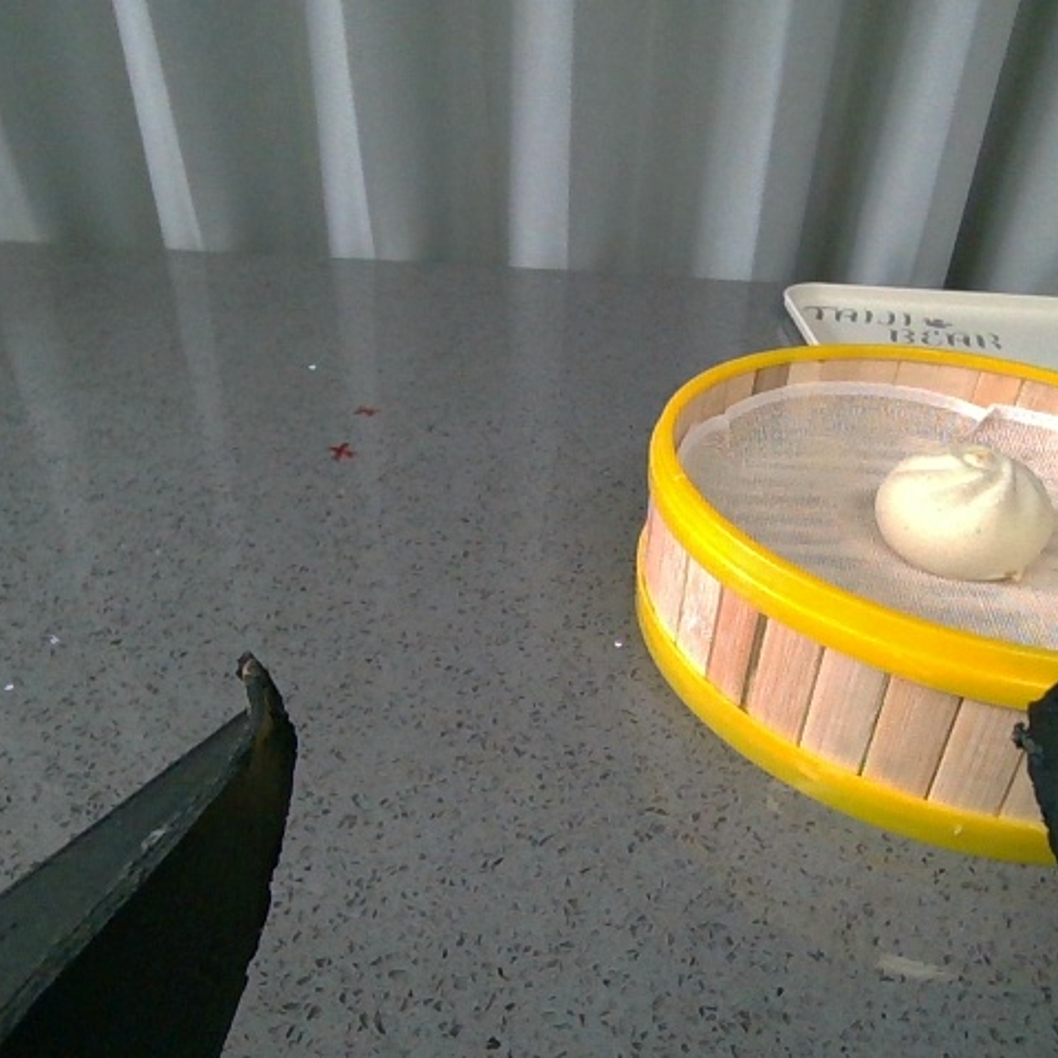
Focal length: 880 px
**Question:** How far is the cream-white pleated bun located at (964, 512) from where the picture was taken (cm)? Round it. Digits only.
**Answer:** 29

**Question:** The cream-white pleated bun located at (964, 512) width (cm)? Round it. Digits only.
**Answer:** 6

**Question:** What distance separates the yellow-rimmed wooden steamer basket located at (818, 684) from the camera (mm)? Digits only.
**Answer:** 237

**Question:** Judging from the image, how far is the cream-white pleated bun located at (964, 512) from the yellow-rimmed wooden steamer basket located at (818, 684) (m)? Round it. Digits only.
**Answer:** 0.10

